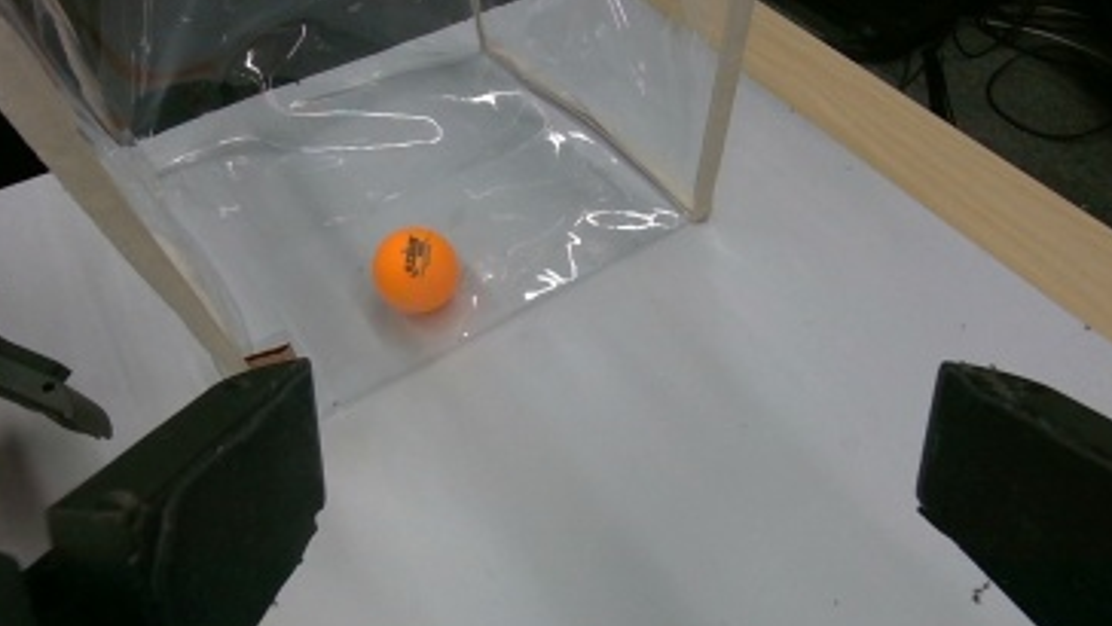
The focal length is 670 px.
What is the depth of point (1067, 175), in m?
1.272
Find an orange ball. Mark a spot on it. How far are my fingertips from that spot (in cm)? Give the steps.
Where the fingertips would meet: at (616, 386), depth: about 11.2 cm
Orange ball: at (413, 264), depth: about 29.8 cm
Ahead = object depth - fingertip depth = 29.8 - 11.2 = 18.6 cm
Right of the fingertips: about -7.6 cm
Down from the fingertips: about -4.4 cm
Total distance = sqrt(ahead^2 + right^2 + down^2) = sqrt(18.6^2 + (-7.6)^2 + (-4.4)^2) = 20.6 cm
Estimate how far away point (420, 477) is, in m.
0.281
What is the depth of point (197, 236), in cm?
35.5
